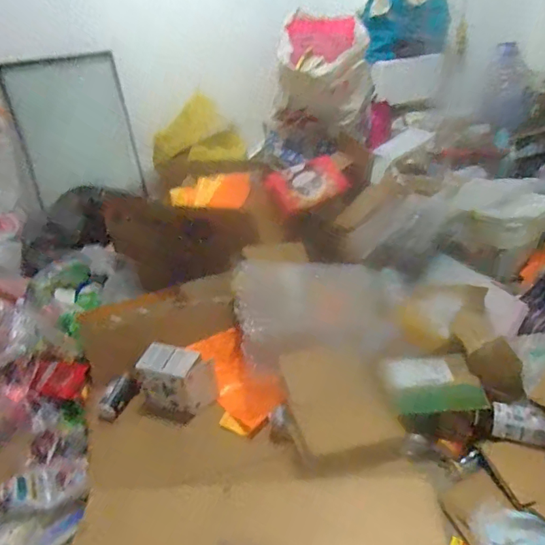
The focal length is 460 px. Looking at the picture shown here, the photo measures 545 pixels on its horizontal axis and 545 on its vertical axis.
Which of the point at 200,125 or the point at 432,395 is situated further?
the point at 200,125

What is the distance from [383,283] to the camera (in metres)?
1.32

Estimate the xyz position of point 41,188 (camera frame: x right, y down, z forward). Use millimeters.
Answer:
(-978, -356, 1944)

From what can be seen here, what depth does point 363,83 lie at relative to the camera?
75.09 inches

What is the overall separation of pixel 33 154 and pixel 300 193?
126.5cm

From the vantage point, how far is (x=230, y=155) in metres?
2.18

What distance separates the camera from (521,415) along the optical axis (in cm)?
95.0

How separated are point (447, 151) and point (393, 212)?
994mm

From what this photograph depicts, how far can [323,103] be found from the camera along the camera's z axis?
6.229 feet

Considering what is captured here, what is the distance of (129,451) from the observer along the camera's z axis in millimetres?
1116

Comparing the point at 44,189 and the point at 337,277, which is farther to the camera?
the point at 44,189

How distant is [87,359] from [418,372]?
85.9 centimetres

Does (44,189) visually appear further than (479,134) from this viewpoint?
No

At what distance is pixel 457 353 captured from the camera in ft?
3.59

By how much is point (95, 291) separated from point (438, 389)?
105.8 cm

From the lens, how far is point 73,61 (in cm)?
210.1

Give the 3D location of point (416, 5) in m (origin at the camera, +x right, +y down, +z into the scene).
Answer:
(0.762, -1.413, 2.428)

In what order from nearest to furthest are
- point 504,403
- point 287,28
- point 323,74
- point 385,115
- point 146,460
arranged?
point 504,403 → point 146,460 → point 323,74 → point 287,28 → point 385,115

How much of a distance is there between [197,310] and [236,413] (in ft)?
1.00

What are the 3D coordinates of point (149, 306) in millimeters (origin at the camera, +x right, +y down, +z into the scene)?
(-338, 93, 1266)

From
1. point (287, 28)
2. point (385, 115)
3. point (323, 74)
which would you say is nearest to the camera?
point (323, 74)

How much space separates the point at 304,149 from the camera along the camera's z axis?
2039mm

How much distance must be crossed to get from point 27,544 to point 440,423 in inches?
34.55
